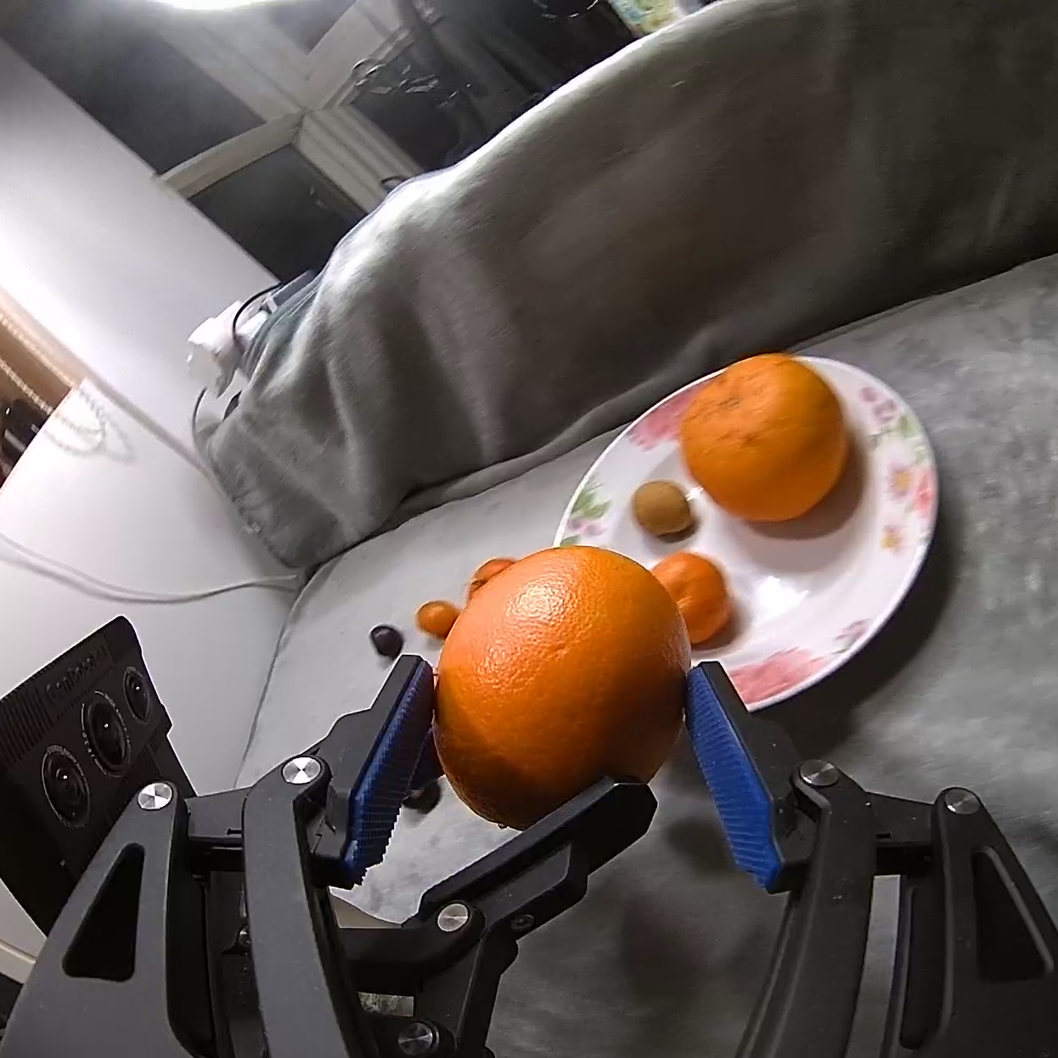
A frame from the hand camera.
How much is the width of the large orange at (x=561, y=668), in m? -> 0.060 meters
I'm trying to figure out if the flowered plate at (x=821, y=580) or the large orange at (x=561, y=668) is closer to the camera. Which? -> The large orange
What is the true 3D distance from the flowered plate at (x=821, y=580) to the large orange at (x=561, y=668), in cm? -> 13.7 centimeters
